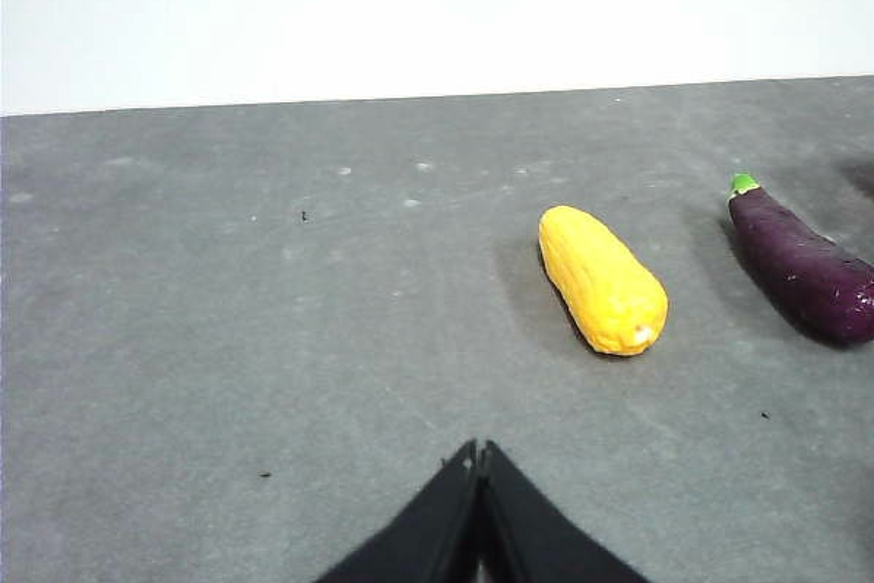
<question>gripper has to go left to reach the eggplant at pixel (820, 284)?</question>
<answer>no</answer>
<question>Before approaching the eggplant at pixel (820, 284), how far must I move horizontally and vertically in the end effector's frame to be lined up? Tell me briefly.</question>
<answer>Shift 17.2 cm right and 2.4 cm down.</answer>
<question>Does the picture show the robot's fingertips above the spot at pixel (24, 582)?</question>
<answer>Yes.</answer>
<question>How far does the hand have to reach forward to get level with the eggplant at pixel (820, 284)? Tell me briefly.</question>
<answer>Roughly 20.7 cm ahead of the tips.</answer>
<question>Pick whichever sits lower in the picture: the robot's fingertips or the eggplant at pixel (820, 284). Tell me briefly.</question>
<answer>The robot's fingertips are lower in the picture.</answer>
